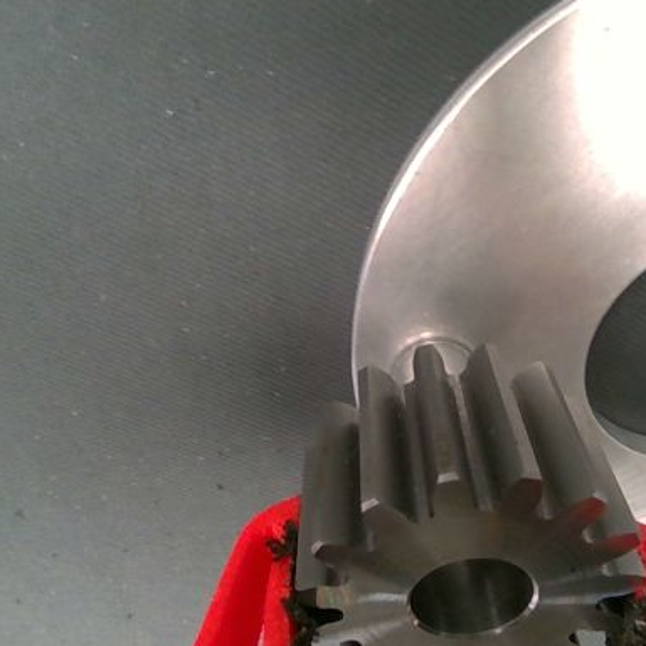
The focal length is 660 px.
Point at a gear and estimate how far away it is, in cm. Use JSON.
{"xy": [468, 539], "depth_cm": 7.1}
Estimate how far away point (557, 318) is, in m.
0.12
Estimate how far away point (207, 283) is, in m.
0.12
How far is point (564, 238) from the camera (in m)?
0.11
